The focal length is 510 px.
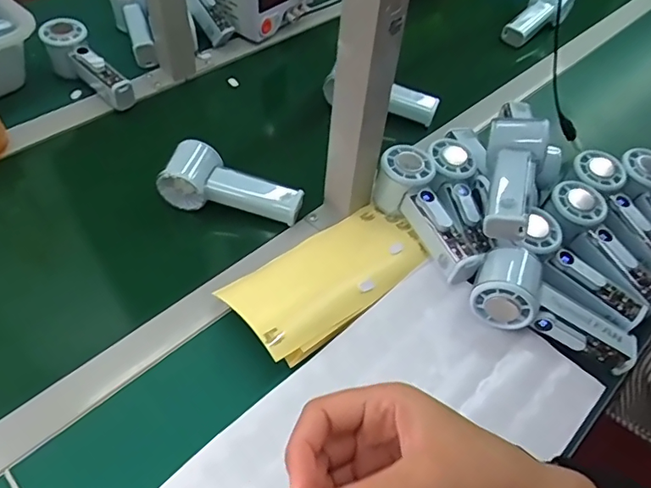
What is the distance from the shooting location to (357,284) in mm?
480

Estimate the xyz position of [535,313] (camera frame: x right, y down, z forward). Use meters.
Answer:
(0.185, 0.061, 0.449)

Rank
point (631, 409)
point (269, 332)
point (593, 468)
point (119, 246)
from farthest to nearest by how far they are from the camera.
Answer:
1. point (119, 246)
2. point (593, 468)
3. point (631, 409)
4. point (269, 332)

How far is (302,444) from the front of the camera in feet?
0.758

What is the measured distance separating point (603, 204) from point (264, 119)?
588mm

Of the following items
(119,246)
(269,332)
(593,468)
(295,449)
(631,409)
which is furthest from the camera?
(119,246)

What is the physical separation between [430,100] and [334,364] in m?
0.384

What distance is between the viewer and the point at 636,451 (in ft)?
2.379

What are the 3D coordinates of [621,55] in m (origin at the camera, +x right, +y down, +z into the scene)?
(0.452, -0.288, 0.777)

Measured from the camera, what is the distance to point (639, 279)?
0.506m

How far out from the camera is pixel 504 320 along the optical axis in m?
0.463

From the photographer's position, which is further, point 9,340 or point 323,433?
point 9,340

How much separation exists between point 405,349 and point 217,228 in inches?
10.28

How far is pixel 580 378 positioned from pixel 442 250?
0.547 ft

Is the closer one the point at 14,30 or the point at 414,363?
the point at 414,363

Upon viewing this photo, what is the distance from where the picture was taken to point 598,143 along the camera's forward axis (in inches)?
30.99

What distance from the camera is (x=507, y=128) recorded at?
0.523 metres

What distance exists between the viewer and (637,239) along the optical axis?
0.539 metres

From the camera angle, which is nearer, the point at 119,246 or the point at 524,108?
the point at 524,108

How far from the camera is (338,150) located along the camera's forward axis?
1.673ft

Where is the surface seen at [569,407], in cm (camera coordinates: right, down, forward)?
(21.1, 14.2, 44.1)

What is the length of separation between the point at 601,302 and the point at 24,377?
4.143 ft

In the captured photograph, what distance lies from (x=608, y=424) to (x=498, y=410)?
42.9 centimetres
